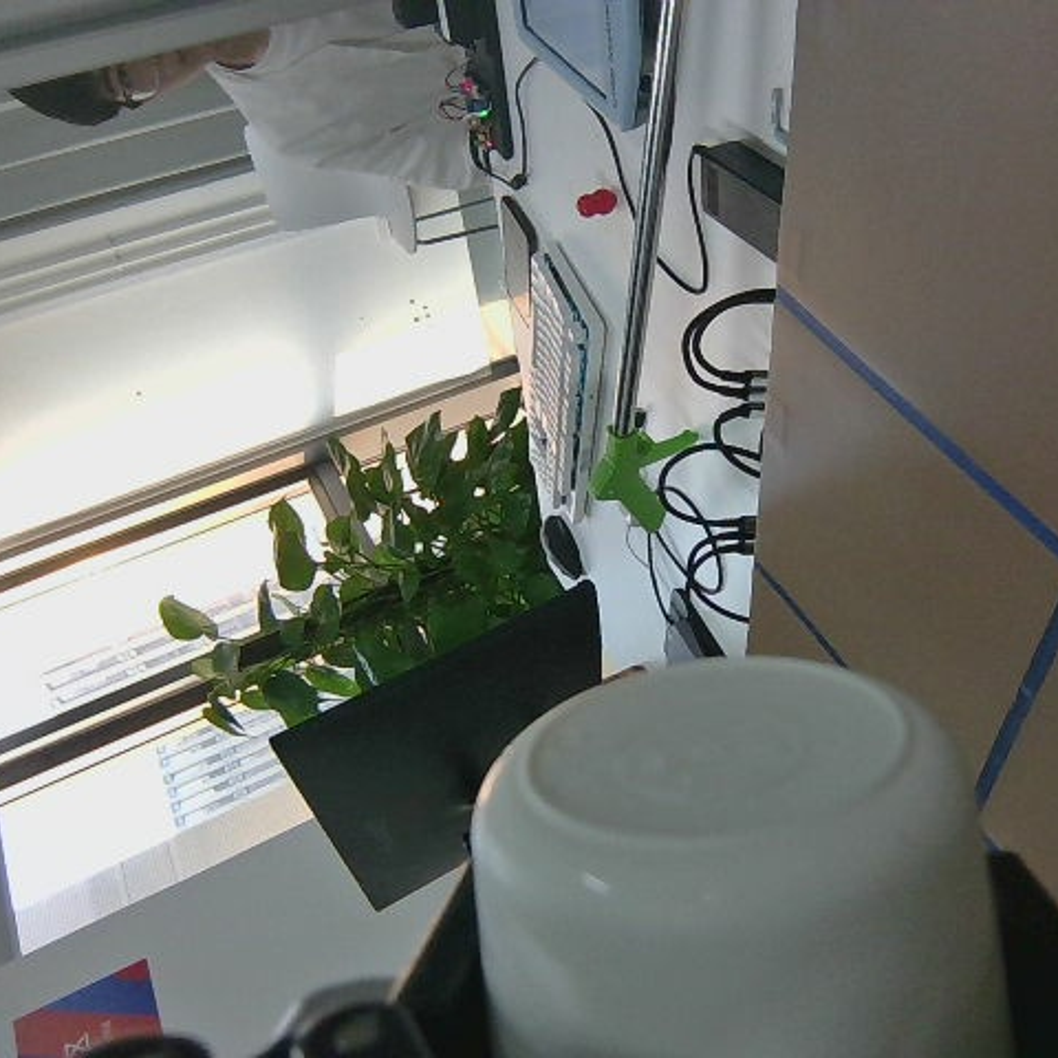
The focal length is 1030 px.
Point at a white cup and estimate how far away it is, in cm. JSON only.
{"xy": [728, 849], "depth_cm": 9.8}
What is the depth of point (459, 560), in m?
2.922
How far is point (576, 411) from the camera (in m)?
1.171
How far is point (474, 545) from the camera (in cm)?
294.0
